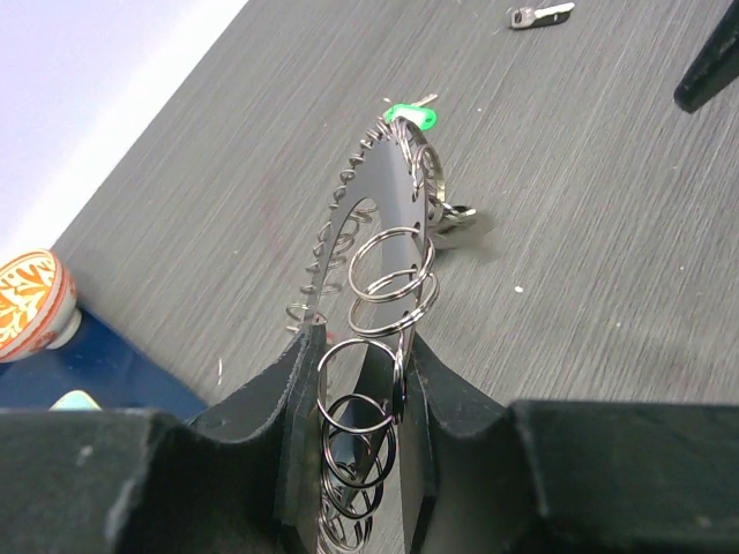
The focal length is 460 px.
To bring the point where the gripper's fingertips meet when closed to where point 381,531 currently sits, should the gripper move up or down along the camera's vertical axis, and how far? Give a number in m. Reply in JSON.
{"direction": "down", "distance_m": 0.132}

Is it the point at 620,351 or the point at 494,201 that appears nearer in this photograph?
the point at 620,351

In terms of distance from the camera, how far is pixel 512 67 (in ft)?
1.28

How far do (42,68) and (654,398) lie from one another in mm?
638

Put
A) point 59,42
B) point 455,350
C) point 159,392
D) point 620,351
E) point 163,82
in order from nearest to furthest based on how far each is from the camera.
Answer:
1. point 620,351
2. point 455,350
3. point 159,392
4. point 59,42
5. point 163,82

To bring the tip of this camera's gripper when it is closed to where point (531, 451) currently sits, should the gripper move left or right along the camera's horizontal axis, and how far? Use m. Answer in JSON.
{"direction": "right", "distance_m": 0.016}

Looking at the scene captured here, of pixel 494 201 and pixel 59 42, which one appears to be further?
pixel 59 42

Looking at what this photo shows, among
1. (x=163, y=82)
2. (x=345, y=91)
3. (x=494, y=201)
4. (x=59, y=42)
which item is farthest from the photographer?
(x=163, y=82)

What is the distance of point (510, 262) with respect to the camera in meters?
0.31

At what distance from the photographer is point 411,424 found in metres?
0.09

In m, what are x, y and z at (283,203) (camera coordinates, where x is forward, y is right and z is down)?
(0.418, -0.080, -0.070)

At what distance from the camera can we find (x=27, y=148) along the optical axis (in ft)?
1.64

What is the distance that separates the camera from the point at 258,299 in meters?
0.38

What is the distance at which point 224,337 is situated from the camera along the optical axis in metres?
0.38

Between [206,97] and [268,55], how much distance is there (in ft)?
0.29

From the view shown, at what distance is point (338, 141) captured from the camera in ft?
1.40

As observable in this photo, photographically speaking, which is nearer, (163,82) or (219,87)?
(219,87)

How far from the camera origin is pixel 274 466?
6.1 cm

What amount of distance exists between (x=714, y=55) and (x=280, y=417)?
13.6 cm

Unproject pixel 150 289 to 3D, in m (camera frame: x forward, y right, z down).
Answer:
(0.432, -0.211, 0.009)

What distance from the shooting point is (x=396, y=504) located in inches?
10.69

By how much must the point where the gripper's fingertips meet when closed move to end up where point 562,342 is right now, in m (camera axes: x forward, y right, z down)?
(0.129, 0.122, 0.020)

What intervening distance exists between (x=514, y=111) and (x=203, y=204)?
0.31 m

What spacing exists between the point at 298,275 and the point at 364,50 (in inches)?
10.35

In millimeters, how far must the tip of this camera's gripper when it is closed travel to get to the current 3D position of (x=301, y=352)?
38

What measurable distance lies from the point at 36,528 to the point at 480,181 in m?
0.35

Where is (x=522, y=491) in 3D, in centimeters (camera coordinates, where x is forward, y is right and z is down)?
(3.7, 1.3, 1.8)
